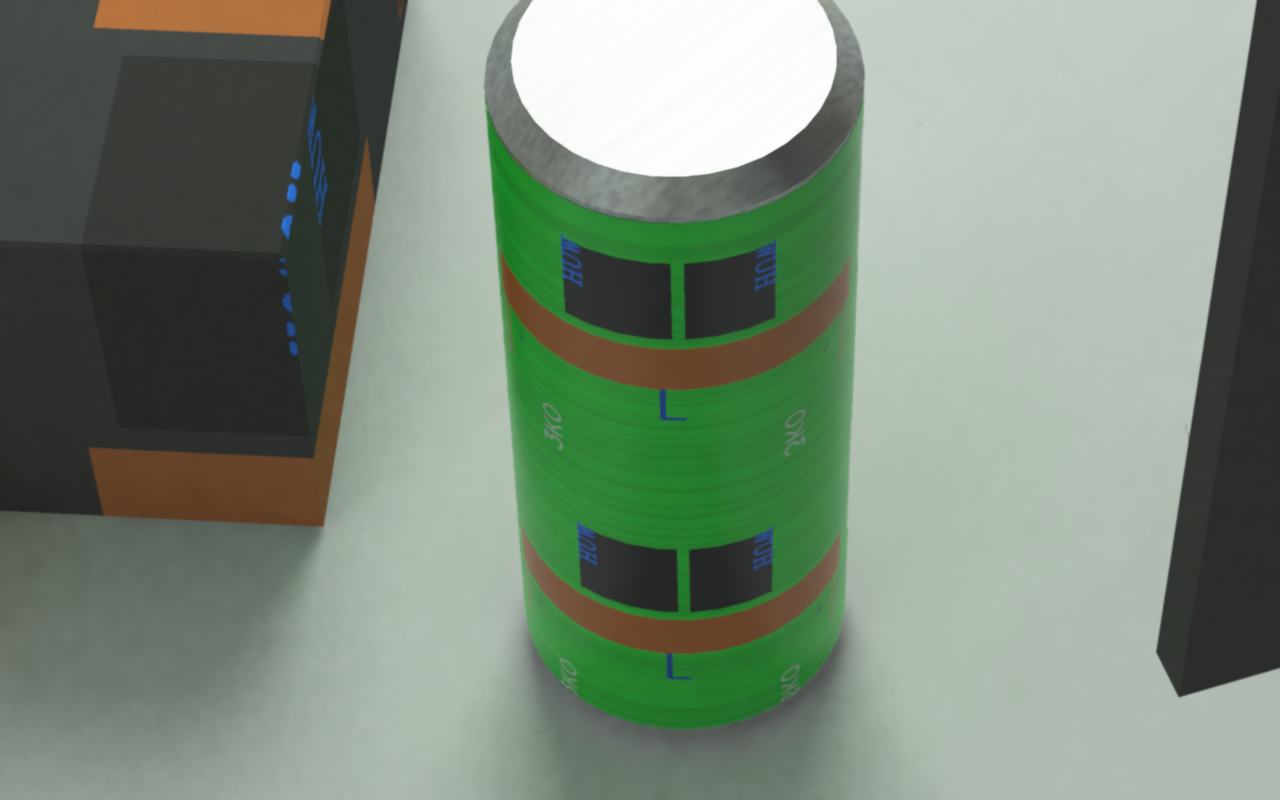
(1) From this vantage point, how far off is the can at (679, 342) (metres)? Roughly is fine.
Solution: 0.52 metres
(2) please estimate depth for the spot at (558, 397)
[metres] Roughly is fine.
Solution: 0.54 metres
(3) In this picture, how far from the camera is the spot at (1022, 308) (metres)? Roughly is fine.
Solution: 0.66 metres
